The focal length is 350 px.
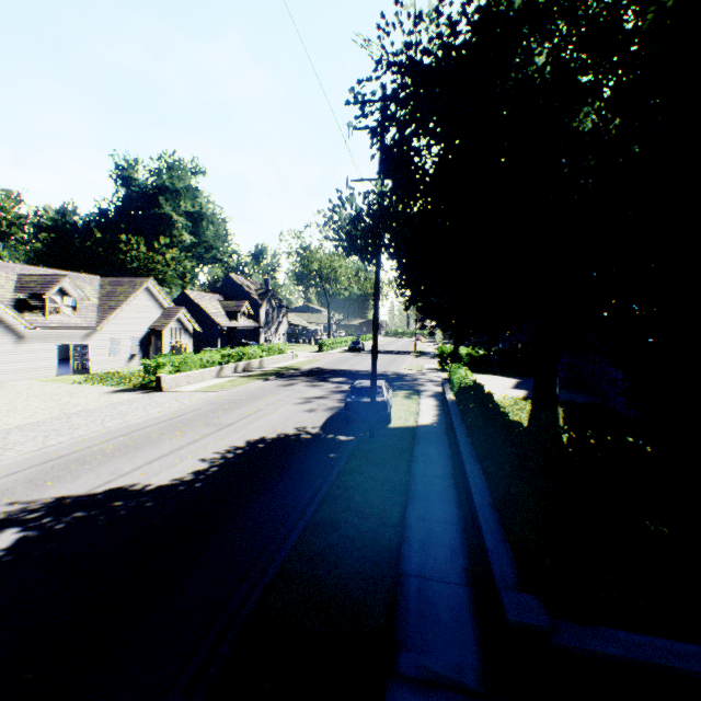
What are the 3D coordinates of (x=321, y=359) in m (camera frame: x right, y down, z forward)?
(-3.37, 1.08, 40.66)

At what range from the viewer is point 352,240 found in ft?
33.3

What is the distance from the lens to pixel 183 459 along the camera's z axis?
10406 millimetres

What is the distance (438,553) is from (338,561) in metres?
1.81

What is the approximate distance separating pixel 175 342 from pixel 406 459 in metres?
33.3

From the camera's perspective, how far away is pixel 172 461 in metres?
10.2

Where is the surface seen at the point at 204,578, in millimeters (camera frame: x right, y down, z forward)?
(-2360, 3685, 5656)

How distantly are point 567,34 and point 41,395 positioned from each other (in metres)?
24.8

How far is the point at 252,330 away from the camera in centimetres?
5319

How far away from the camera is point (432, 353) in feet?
182

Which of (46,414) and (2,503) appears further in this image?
(46,414)

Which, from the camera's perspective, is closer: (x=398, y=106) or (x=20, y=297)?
(x=398, y=106)

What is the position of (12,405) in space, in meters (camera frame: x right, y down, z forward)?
(-15.41, 2.52, 15.98)

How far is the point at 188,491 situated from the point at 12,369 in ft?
69.9

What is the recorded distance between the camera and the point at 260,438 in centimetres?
1250

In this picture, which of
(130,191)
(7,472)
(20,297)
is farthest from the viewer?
(130,191)

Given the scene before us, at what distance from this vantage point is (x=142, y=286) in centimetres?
3031

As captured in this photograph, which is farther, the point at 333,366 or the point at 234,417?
the point at 333,366

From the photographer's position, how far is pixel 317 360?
38531mm

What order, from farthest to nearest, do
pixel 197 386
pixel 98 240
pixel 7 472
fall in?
pixel 98 240
pixel 197 386
pixel 7 472

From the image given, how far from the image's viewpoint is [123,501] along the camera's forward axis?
7.93 m

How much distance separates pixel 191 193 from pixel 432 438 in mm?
74267

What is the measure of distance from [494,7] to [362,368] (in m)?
28.1
